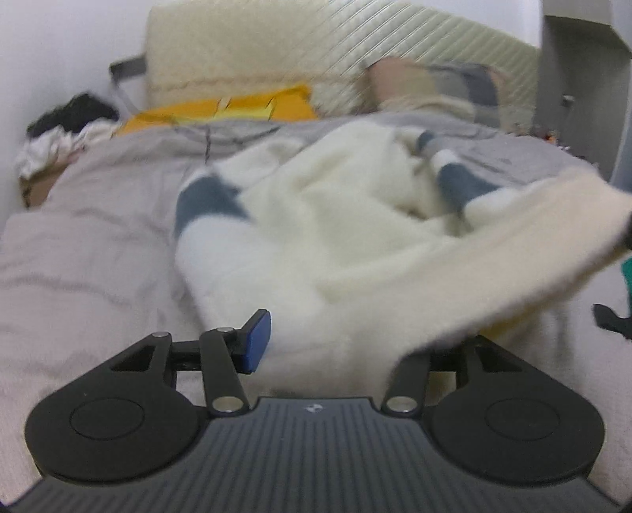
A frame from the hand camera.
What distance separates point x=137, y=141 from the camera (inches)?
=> It's roughly 22.2 in from the lens.
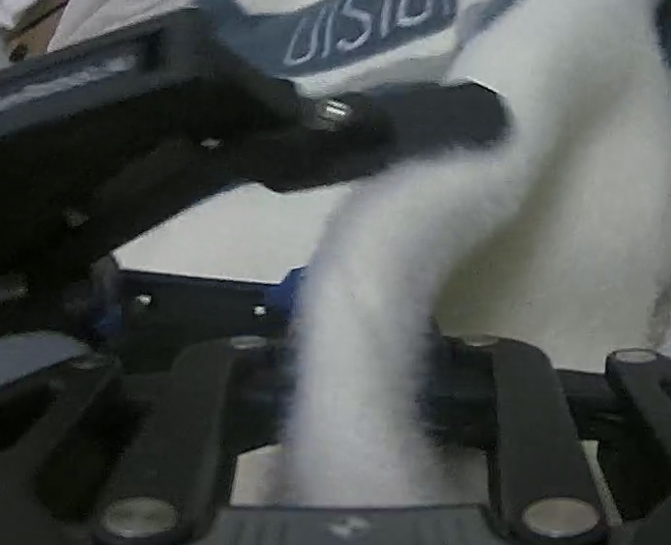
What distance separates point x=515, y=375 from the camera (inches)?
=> It's roughly 3.6 in from the lens.
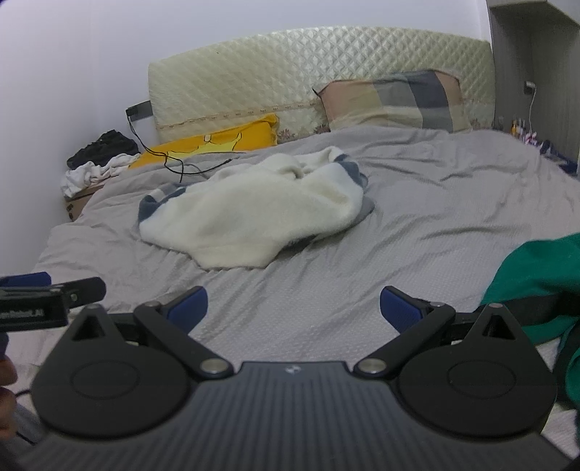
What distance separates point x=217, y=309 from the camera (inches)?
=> It's roughly 12.8 in from the lens.
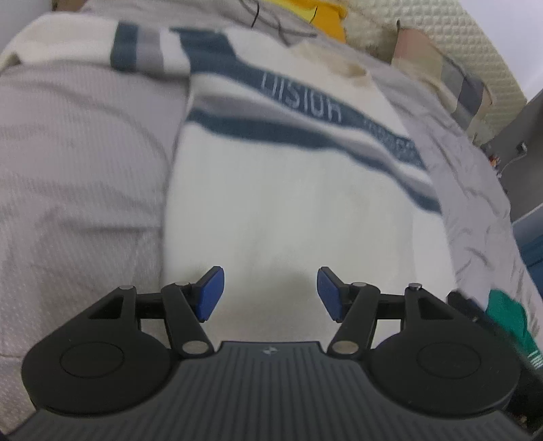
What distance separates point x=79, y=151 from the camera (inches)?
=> It's roughly 7.6 in from the lens.
